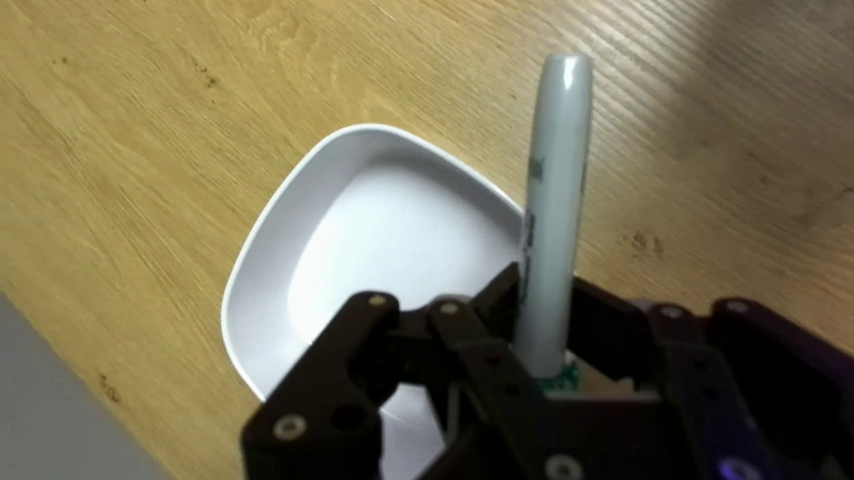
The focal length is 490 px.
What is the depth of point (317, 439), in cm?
8.3
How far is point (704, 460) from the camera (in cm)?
7.1
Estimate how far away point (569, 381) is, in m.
0.134
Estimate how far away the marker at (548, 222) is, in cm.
13.1
